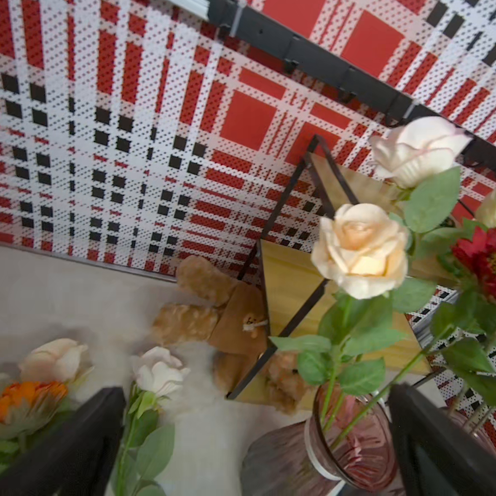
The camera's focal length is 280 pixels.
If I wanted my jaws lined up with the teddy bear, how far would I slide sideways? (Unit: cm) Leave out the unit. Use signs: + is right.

-4.2

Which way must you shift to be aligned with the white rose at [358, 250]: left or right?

right

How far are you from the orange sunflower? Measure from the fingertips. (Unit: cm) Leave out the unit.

33.9

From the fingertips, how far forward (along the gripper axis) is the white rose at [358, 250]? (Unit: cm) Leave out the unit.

10.4

